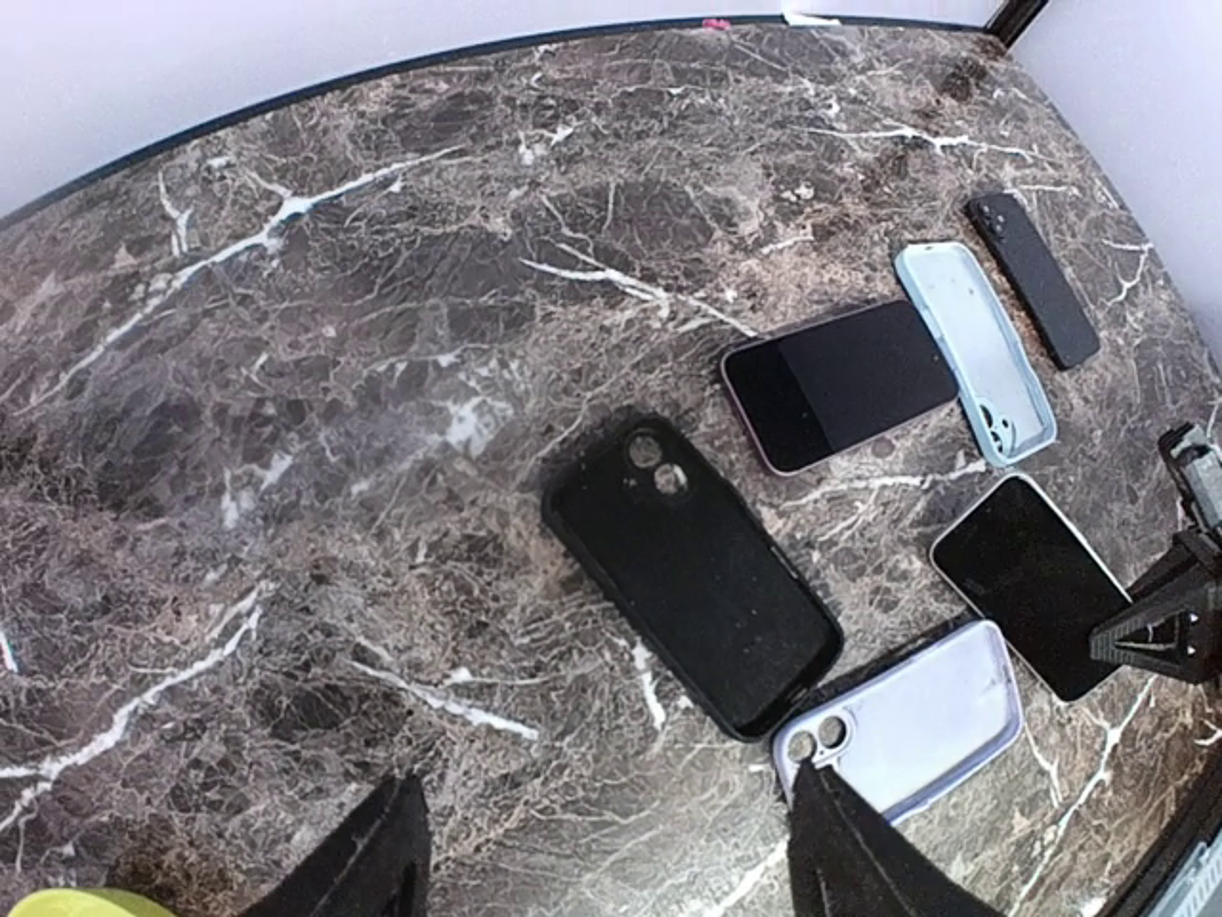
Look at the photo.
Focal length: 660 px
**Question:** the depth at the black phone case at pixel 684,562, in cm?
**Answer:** ~29.3 cm.

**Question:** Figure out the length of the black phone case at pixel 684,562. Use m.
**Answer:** ~0.154 m.

